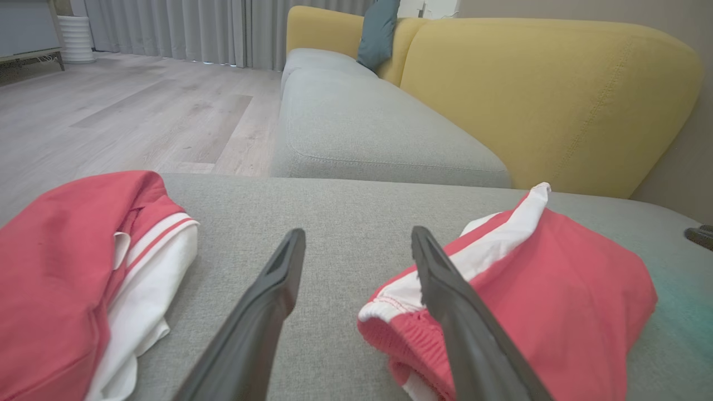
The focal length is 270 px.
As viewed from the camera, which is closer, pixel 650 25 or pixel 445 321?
pixel 445 321

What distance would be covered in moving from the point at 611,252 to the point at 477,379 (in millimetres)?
295

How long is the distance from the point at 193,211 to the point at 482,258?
0.888 feet

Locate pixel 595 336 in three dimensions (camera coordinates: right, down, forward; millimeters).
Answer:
(147, 76, 160)

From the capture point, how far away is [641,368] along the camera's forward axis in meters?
0.189

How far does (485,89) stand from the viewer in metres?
0.821

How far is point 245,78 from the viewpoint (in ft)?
8.706

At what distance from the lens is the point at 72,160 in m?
0.986

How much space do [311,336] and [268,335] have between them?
121mm

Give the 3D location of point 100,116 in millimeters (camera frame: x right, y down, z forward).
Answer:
(-1332, -503, 1352)

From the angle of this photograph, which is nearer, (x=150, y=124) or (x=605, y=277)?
(x=605, y=277)

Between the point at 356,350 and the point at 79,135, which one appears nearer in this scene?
the point at 356,350

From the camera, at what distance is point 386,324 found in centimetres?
13.7

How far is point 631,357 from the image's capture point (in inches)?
7.70

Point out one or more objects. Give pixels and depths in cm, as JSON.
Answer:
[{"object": "waistband", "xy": [390, 317], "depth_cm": 13.7}, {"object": "yellow backrest", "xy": [546, 94], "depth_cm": 62.2}]

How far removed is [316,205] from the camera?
31.2 cm

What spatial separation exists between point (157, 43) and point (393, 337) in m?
4.001

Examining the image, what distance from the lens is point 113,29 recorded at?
8.901 feet
